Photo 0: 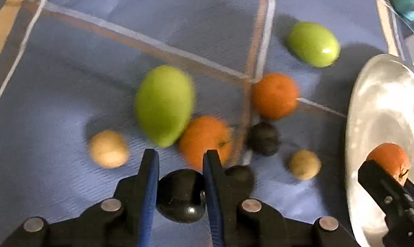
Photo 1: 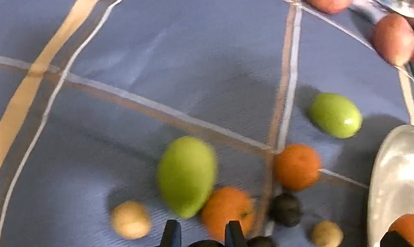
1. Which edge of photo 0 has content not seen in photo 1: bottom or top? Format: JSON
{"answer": "bottom"}
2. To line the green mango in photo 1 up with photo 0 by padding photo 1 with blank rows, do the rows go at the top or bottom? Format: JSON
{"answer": "bottom"}
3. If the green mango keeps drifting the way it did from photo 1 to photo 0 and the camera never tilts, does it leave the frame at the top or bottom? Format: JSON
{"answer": "top"}
